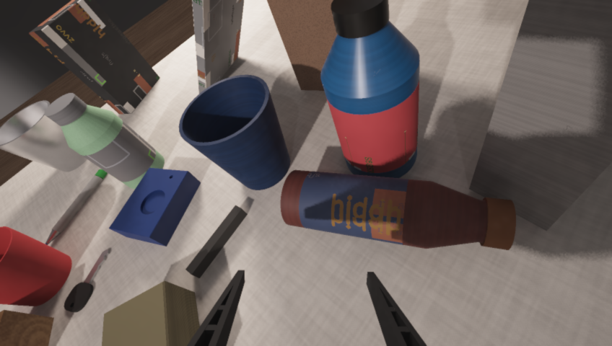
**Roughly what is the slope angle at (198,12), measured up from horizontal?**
Roughly 90 deg.

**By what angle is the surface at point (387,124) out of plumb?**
Roughly 0 deg.

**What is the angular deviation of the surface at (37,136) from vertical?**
Roughly 10 deg.

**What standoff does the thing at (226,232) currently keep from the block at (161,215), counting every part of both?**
Roughly 46 millimeters.

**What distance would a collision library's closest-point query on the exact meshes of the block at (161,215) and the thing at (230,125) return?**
Roughly 42 millimeters.

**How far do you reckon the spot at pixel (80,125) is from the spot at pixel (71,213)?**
Roughly 126 millimeters.

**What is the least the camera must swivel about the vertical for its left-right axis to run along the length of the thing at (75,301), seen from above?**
Roughly 76 deg.

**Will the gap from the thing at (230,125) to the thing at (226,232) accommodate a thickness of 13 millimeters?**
Yes.

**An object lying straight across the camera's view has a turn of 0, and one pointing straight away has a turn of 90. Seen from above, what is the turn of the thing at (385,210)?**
Roughly 17 deg.

